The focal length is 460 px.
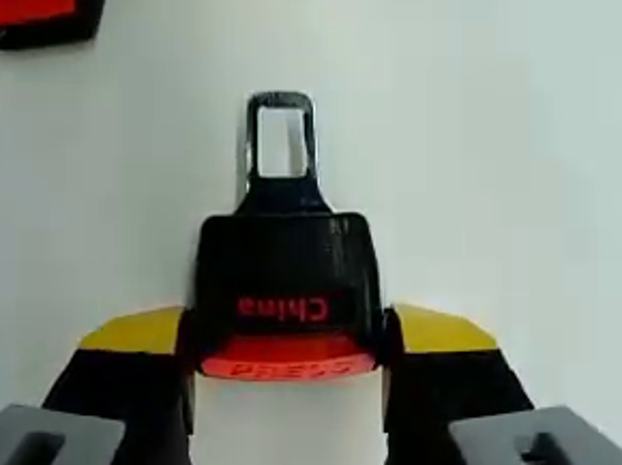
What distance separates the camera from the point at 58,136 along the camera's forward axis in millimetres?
144

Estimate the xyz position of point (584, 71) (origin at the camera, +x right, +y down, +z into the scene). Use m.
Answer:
(0.131, -0.067, 0.177)

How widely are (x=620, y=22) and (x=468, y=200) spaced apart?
0.515 feet

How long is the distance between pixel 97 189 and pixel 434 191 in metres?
0.12

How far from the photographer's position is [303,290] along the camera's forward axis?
11.9 centimetres

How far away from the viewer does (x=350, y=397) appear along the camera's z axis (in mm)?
136

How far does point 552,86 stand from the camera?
0.566 feet

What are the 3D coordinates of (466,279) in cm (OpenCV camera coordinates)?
(5.2, 1.8, 14.8)

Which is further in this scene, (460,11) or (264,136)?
(460,11)

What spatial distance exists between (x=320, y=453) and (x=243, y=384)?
0.107 ft

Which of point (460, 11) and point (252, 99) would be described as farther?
point (460, 11)

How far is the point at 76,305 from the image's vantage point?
132 millimetres

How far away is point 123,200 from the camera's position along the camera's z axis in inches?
5.59

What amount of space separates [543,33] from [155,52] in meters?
0.17

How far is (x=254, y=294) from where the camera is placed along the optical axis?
0.389 feet

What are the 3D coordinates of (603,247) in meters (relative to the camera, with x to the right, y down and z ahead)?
(0.117, 0.013, 0.157)

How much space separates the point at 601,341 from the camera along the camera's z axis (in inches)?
5.83

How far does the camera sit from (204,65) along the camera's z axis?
15.7cm

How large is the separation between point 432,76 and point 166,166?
0.348 feet

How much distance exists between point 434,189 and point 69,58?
14.8 centimetres
